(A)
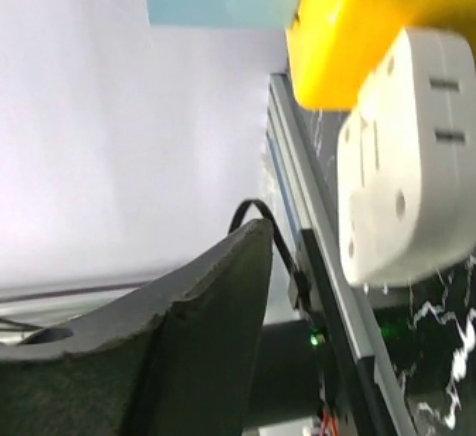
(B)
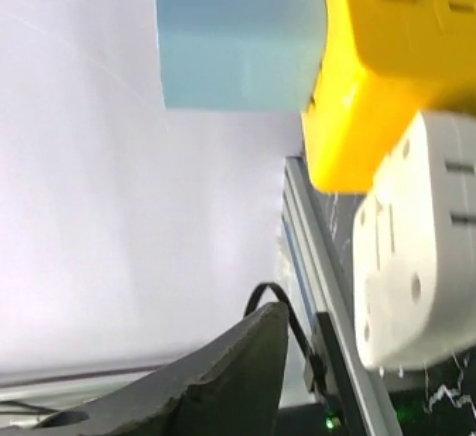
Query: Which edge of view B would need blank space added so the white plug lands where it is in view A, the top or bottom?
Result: bottom
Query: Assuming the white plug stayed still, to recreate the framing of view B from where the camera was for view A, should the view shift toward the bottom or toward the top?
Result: toward the top
